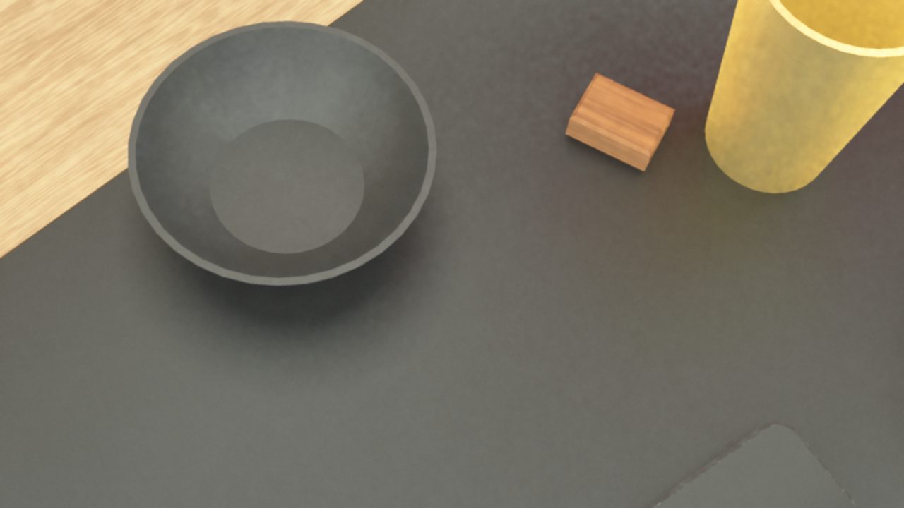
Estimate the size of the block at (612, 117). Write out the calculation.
True span ~ 3.7 cm
Edges: (579, 102), (659, 140)
Span in the image = sqrt((659 - 579)**2 + (140 - 102)**2) = 89 px
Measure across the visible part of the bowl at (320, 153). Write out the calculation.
True span ~ 11.6 cm
Edges: (128, 153), (436, 153)
Span in the image = 436 - 128 = 308 px
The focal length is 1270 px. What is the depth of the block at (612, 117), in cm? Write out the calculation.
Depth = focal length * true span / span in the image = 1270 * 3.7 / 89 = 52.8 cm
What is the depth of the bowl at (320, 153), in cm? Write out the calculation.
Depth = focal length * true span / span in the image = 1270 * 11.6 / 308 = 47.8 cm
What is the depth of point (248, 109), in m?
0.522
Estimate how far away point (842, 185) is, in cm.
53.3
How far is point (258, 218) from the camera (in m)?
0.504
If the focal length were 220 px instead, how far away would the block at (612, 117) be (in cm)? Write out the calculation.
Depth = focal length * true span / span in the image = 220 * 3.7 / 89 = 9.1 cm
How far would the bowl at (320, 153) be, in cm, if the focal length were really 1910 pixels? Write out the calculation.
Depth = focal length * true span / span in the image = 1910 * 11.6 / 308 = 71.9 cm
